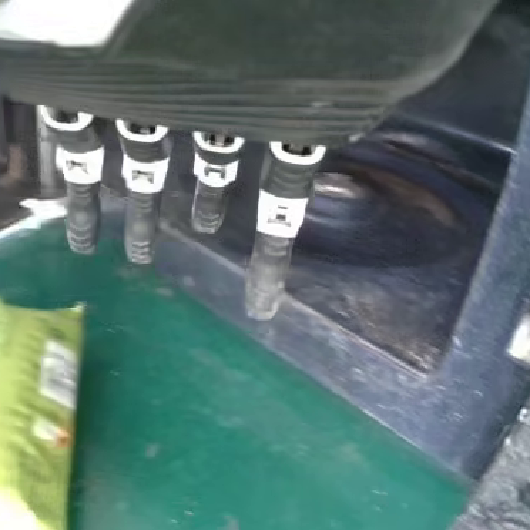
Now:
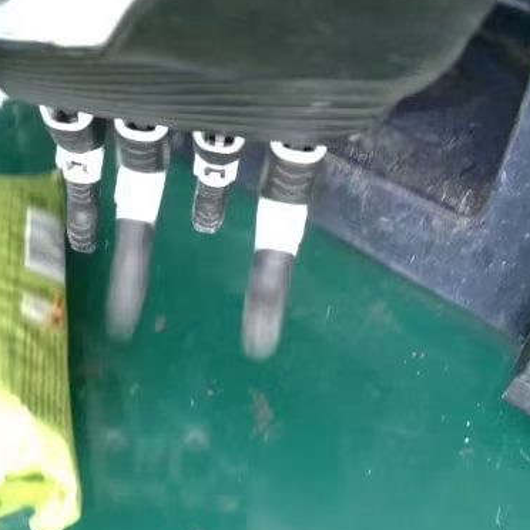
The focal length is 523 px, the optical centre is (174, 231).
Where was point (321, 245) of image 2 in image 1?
[303, 386]
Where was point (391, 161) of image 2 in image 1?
[368, 319]
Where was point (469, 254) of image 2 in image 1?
[429, 405]
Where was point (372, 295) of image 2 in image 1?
[344, 437]
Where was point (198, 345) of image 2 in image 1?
[183, 472]
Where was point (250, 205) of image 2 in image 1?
[243, 349]
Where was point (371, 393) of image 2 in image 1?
[330, 524]
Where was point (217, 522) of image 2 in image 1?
out of view
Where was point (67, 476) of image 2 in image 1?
out of view
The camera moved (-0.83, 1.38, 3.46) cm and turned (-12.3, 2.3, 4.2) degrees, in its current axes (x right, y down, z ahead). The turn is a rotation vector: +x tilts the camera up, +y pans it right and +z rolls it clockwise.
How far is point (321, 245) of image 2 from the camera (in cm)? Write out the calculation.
Same point in image 1: (303, 386)
Lens distortion: too large to triangulate
Estimated depth ≈ 23.5 cm
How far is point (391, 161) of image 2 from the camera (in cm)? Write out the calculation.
Same point in image 1: (368, 319)
Lens distortion: too large to triangulate
Estimated depth ≈ 21.2 cm
